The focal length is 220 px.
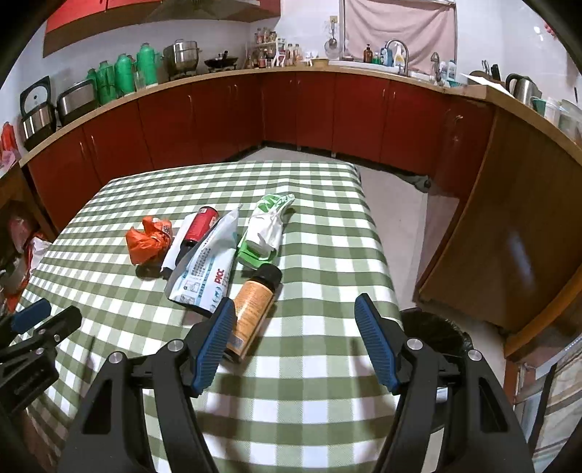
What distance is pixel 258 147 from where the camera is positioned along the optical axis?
1.913 meters

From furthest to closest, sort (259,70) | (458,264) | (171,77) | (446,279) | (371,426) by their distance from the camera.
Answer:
(259,70), (171,77), (446,279), (458,264), (371,426)

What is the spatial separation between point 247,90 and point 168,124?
2.456 ft

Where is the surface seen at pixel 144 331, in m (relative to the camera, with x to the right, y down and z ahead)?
(-0.114, 0.065, 0.133)

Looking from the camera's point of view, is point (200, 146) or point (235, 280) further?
point (200, 146)

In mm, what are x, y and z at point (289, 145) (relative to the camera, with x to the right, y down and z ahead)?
(-41, -922, 1921)

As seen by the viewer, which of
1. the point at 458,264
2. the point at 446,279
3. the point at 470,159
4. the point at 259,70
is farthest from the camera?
the point at 259,70

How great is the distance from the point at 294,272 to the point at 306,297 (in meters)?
0.025

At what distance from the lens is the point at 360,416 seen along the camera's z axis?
0.095 metres

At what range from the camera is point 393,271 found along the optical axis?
35.19 inches

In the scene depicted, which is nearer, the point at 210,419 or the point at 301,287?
the point at 210,419

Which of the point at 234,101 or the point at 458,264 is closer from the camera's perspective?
the point at 458,264

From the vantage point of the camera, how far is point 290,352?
0.419 feet

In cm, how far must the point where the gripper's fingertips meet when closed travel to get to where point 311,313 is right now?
2.2

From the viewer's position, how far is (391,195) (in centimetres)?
133.2

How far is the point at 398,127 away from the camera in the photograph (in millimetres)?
1284

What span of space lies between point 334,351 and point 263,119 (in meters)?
2.029

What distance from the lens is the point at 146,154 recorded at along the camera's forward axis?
3.246ft

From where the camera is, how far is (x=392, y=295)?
0.166 m

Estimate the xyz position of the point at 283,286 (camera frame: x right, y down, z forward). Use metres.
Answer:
(-0.008, 0.031, 0.166)

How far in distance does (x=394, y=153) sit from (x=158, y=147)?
5.190 feet

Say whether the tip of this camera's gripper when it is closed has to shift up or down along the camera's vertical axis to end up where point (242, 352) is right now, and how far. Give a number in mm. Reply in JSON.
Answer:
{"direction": "down", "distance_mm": 25}

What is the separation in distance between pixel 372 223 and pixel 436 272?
562mm

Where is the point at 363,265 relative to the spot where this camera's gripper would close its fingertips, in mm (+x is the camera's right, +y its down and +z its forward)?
(58, -20, 54)

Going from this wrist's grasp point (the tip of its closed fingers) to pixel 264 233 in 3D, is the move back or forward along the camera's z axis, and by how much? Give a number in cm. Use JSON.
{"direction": "forward", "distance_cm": 4.4}

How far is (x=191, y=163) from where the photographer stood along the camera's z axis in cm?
131.1

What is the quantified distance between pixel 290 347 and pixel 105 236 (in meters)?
0.274
